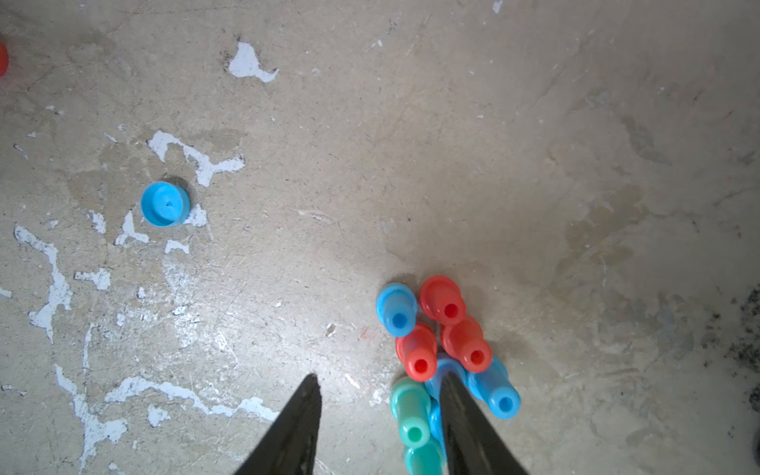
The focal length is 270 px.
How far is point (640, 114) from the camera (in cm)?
17.6
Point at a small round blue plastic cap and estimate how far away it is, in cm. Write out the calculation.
Position in the image: (164, 202)
Edges: (140, 204), (189, 204)
Span in the image = 189 − 140 = 49 px
True span ≈ 3.0 cm
Distance = focal length × true span ÷ span in the image = 270 × 3.0 ÷ 49 = 16.5 cm
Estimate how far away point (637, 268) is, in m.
0.180
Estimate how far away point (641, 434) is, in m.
0.184
